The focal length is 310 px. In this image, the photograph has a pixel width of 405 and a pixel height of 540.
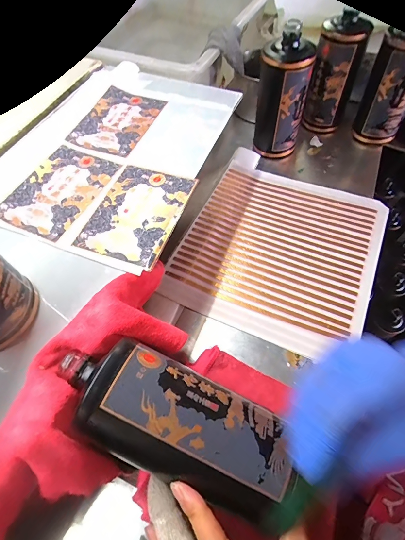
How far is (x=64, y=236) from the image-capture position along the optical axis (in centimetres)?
33.7

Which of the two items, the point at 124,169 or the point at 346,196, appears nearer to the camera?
the point at 124,169

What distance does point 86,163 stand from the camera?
1.308 feet

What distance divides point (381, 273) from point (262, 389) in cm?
68.8

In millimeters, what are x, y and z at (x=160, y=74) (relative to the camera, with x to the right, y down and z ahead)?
(-72, -339, 530)

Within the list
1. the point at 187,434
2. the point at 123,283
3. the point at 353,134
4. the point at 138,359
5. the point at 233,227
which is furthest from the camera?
the point at 353,134

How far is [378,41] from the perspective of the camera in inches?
20.71

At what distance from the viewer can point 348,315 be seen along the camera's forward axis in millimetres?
398

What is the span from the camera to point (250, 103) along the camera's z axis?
64.0 centimetres

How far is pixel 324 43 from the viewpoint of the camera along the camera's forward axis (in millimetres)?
550

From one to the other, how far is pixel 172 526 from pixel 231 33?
708 millimetres

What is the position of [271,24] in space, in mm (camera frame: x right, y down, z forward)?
(160, -567, 707)

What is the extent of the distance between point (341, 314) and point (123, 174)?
0.333 m

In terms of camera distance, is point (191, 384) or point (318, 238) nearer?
point (191, 384)

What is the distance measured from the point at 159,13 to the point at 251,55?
1.415 feet

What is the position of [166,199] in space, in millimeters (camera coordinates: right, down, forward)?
(-42, -83, 361)

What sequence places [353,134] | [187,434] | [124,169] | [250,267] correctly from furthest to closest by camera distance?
[353,134], [250,267], [124,169], [187,434]

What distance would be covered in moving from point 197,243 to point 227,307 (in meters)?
0.115

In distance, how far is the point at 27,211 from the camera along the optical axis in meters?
0.358

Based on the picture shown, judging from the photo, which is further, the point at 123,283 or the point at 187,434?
the point at 123,283

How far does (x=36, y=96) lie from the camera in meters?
0.474

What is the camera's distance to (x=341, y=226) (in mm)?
482

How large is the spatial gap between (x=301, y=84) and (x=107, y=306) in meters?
0.462
